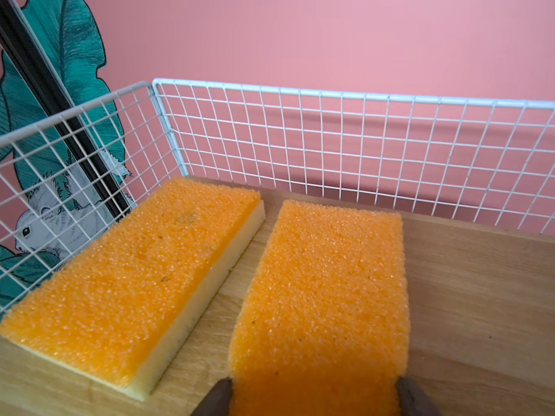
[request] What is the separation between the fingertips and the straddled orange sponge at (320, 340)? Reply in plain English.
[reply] From the fingertips, the distance to the straddled orange sponge at (320, 340) comes to 1.7 centimeters.
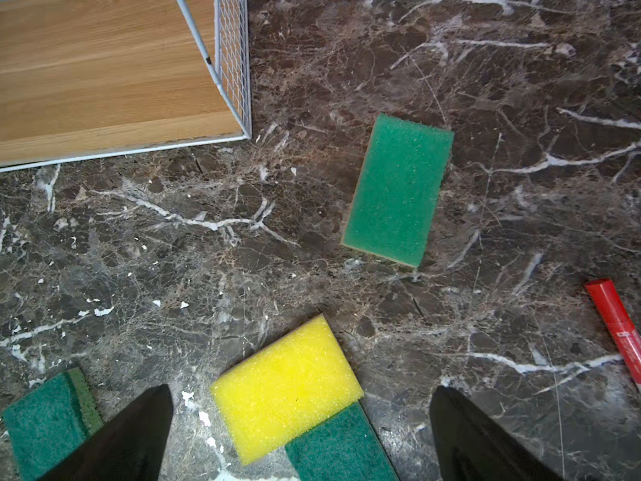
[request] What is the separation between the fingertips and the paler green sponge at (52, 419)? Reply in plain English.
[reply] From the fingertips, the distance to the paler green sponge at (52, 419) comes to 28.7 centimeters.
